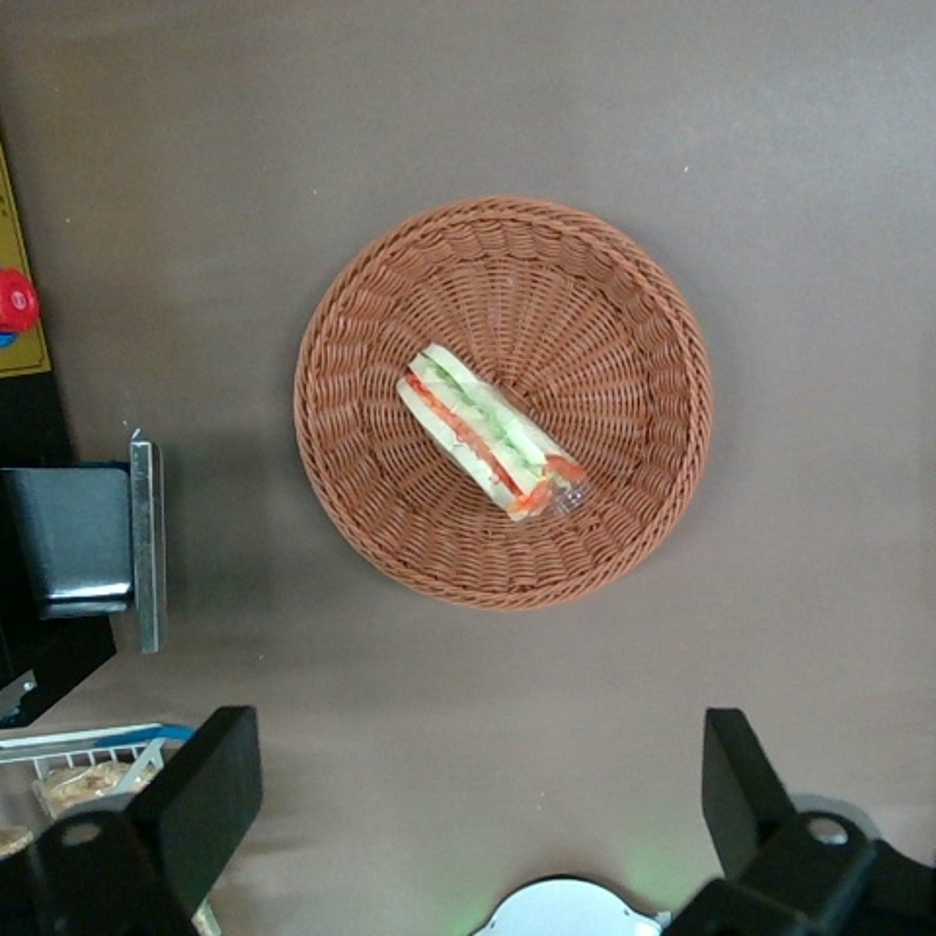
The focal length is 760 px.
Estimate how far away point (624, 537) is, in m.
0.57
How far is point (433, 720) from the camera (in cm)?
65.8
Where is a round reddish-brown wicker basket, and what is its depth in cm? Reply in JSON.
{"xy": [535, 291], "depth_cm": 54.6}
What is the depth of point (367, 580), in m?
0.62
